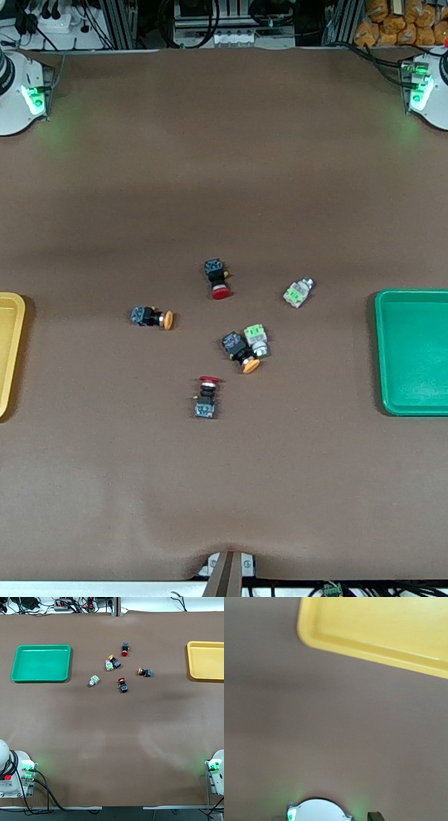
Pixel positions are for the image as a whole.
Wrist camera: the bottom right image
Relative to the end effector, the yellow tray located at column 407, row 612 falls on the right.
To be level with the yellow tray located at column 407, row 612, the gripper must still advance 12.4 inches.
